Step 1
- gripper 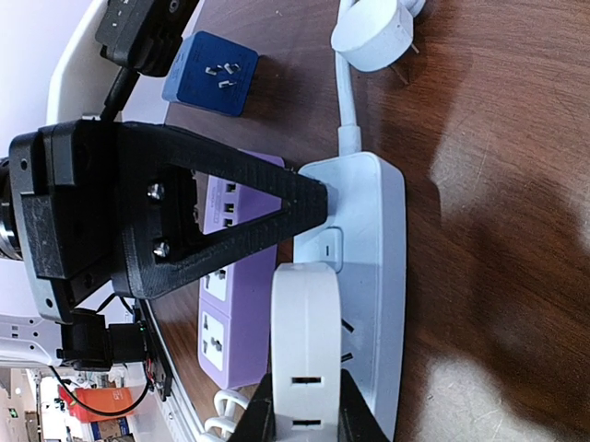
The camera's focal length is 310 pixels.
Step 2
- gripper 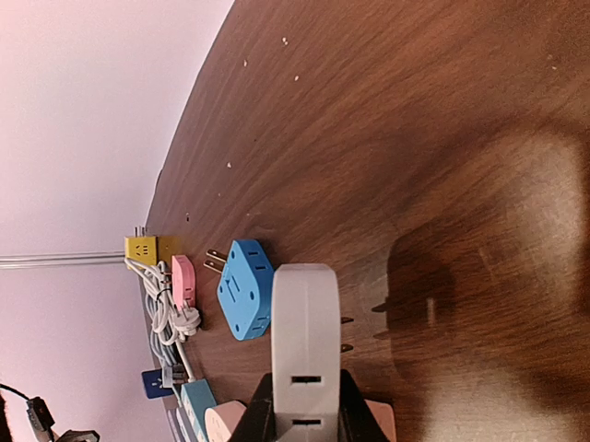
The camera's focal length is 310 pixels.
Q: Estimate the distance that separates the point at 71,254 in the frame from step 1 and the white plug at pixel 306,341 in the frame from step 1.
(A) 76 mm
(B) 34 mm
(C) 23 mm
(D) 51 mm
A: A
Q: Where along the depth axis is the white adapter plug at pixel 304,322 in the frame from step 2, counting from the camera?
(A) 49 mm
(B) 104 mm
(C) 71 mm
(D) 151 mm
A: C
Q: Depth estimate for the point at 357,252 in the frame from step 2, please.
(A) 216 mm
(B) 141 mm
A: B
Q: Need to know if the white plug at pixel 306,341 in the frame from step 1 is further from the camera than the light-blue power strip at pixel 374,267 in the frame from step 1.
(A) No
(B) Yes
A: A
